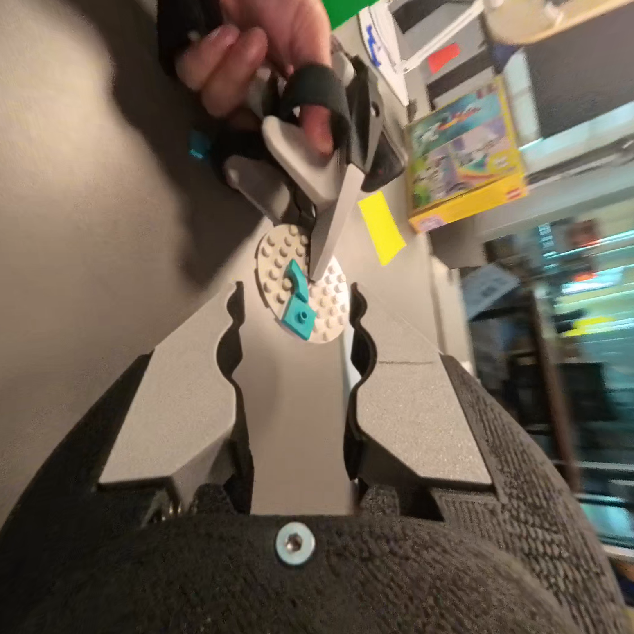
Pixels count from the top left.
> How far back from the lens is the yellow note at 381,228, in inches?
15.8in
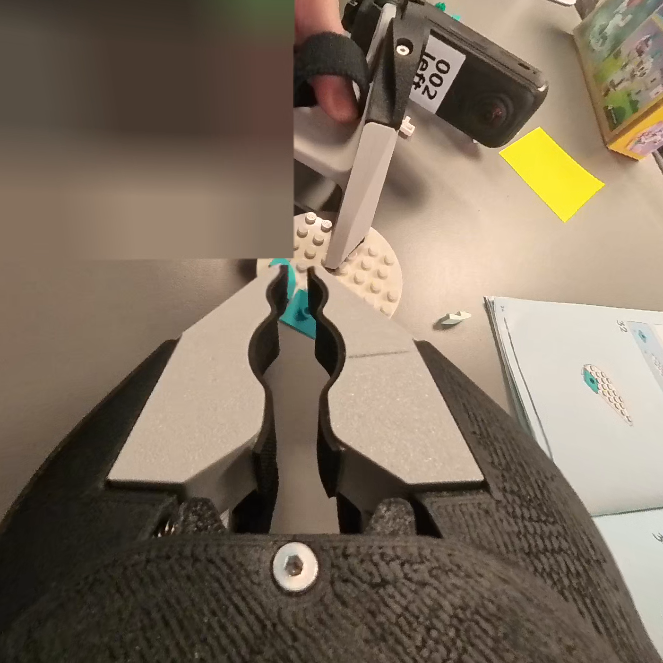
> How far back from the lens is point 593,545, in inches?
2.5in
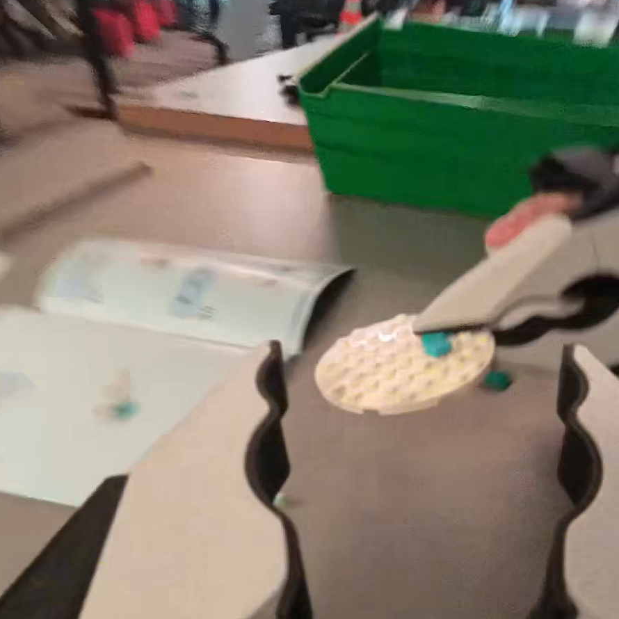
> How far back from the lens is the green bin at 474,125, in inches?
18.1in
